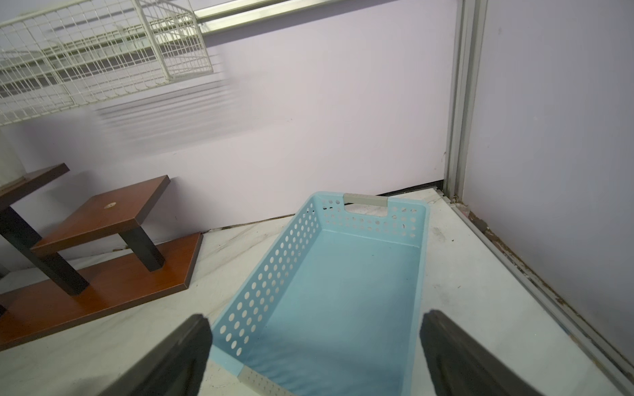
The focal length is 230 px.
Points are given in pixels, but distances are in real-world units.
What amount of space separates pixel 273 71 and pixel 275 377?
457 mm

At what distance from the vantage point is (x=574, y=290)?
0.316 metres

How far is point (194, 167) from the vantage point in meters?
0.498

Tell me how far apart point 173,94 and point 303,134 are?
0.260 m

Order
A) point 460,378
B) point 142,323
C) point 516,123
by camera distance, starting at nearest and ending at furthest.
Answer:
1. point 460,378
2. point 516,123
3. point 142,323

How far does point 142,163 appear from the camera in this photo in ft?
1.593

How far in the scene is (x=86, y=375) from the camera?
1.097 ft

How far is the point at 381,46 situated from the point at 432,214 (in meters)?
0.322

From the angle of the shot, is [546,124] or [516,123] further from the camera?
[516,123]

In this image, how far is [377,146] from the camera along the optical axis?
1.681ft

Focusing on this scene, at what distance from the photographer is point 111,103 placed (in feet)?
1.421

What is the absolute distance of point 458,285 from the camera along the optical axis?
1.111 ft

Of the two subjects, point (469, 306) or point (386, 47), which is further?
point (386, 47)

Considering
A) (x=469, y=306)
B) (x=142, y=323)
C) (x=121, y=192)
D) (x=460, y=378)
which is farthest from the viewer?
(x=121, y=192)

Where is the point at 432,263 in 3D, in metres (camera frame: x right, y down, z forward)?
(0.189, 0.099, 0.378)

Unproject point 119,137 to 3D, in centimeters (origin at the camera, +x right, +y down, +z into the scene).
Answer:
(-40.8, -11.6, 46.0)

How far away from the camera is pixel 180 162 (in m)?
0.491

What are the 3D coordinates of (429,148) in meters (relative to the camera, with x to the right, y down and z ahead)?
(0.257, -0.108, 0.526)

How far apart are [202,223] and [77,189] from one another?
0.889ft

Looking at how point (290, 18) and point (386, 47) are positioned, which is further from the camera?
point (386, 47)

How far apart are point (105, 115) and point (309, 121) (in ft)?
1.325

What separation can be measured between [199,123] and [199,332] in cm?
45.9

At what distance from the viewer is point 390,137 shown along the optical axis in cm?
50.7
